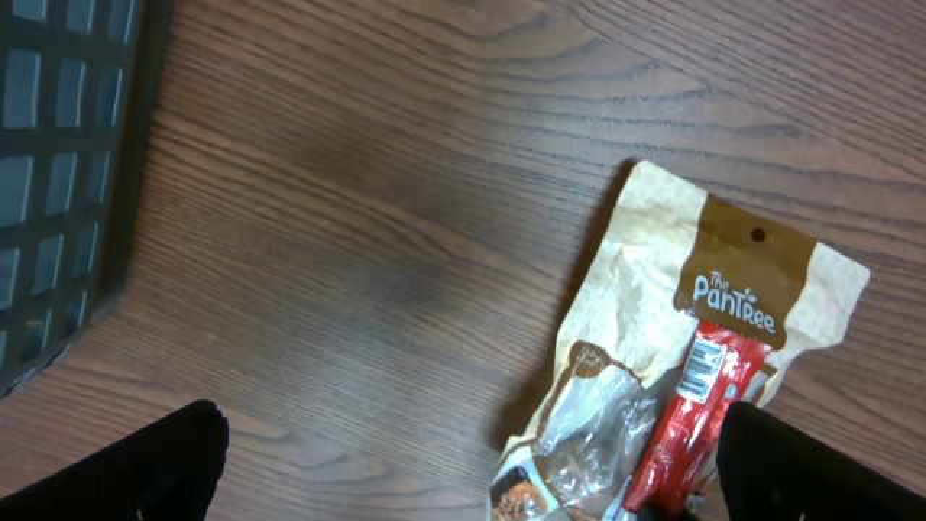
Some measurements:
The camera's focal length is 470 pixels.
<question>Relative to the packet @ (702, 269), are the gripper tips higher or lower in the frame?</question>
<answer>lower</answer>
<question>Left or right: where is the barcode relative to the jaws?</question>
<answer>right</answer>
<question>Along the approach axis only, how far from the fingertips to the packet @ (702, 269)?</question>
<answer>roughly 15.1 cm</answer>
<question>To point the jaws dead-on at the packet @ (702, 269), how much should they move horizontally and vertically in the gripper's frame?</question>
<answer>12.6 cm right, 4.1 cm down</answer>
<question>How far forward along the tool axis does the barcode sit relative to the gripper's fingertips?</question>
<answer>roughly 13.1 cm</answer>
